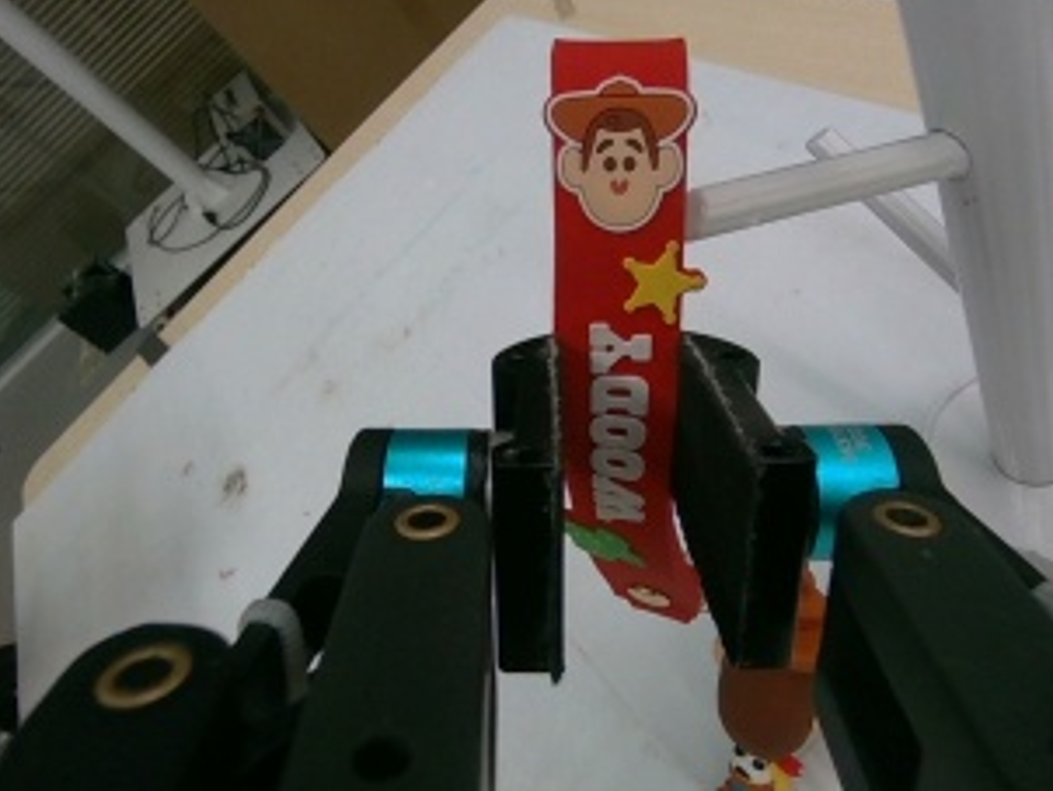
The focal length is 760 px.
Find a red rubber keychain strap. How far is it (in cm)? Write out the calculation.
Location: (608, 381)
Opposite edges: (555, 333), (677, 329)
Apparent size = √((677 - 555)² + (333 - 329)²) = 122 px
Physical size ≈ 1.6 cm
Distance = focal length · physical size / apparent size = 760 · 1.6 / 122 = 10.0 cm
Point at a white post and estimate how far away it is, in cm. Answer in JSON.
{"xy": [985, 1], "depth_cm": 9.9}
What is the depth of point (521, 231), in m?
0.396
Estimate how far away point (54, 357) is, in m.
2.306
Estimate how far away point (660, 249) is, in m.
0.093
